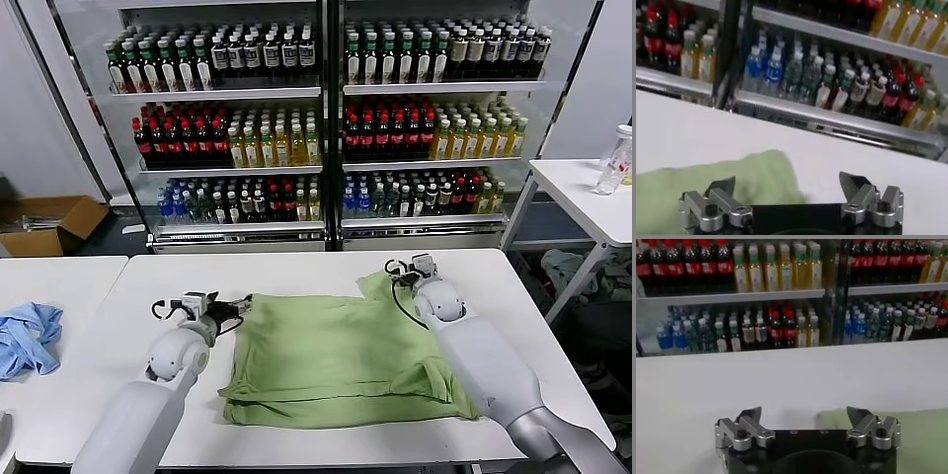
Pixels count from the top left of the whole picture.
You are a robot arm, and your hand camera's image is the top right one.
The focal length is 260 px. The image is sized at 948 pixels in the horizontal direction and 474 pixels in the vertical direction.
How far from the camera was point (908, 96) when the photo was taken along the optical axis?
108.4cm

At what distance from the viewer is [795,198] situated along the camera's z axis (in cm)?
23.2

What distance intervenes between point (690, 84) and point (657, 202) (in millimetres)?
882

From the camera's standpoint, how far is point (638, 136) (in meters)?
0.24

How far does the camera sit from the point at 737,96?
3.403 feet

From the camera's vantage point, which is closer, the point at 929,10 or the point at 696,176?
the point at 696,176

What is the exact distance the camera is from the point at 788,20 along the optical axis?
91.3 cm

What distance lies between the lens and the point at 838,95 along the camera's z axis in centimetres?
108.0

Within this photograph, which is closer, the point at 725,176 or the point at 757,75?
the point at 725,176

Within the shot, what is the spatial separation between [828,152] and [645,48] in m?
0.98

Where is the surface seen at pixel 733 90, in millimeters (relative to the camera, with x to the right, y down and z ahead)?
(-232, -105, 1032)

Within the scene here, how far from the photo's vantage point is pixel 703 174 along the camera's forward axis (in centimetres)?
22.5

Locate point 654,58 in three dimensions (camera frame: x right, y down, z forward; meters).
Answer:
(-0.540, -0.230, 1.015)

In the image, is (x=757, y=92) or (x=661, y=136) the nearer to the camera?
(x=661, y=136)

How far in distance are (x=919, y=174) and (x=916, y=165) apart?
1.6cm

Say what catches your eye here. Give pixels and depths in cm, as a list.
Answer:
- sleeve [645, 204]: 19.0 cm

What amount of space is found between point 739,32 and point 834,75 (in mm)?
425

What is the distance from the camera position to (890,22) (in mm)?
946
